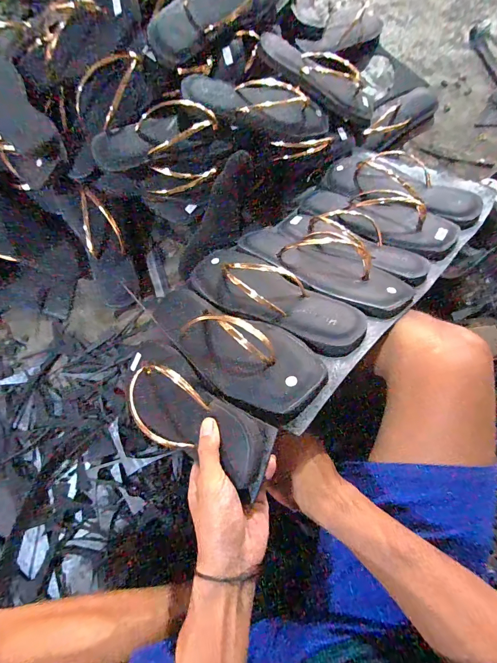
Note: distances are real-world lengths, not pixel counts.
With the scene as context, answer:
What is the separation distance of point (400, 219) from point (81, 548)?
697 millimetres

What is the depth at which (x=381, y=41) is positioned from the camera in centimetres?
75.4

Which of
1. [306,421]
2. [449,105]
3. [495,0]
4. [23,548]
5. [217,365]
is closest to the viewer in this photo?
[306,421]

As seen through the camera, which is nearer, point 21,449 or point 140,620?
point 140,620

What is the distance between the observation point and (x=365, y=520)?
326 mm

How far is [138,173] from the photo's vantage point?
562 mm

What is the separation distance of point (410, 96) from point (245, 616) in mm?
894

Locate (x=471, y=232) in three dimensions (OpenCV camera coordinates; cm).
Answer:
(34.9, -15.5, 53.4)

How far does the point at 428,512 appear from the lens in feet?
1.173

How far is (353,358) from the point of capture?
1.186ft

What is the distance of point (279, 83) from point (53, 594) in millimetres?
876

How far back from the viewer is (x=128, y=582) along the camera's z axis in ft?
1.597

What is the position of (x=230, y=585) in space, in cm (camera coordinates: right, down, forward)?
(-1.5, 21.0, 28.1)

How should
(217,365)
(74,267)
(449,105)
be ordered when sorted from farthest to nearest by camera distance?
1. (449,105)
2. (74,267)
3. (217,365)

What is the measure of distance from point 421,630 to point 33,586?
0.498 metres

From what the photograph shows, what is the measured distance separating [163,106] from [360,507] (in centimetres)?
62.4

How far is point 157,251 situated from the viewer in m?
0.610

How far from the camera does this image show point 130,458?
0.509 metres

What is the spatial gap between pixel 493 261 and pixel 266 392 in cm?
50.9

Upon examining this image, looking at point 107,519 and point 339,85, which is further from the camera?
point 339,85

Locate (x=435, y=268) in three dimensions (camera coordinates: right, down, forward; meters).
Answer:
(0.268, -0.090, 0.486)

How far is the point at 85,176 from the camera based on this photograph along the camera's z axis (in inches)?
21.12

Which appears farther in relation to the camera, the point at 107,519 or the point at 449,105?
the point at 449,105
